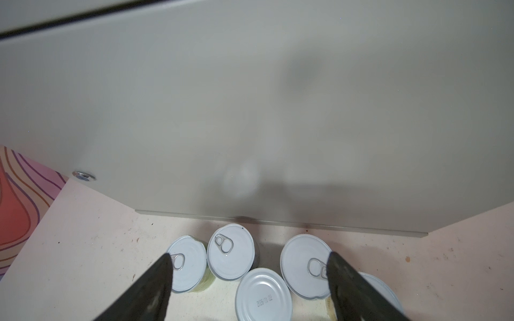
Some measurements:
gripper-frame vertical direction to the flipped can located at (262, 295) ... down
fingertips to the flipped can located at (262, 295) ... 188 millimetres
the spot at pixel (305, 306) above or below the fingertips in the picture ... below
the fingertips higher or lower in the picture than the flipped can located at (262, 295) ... higher
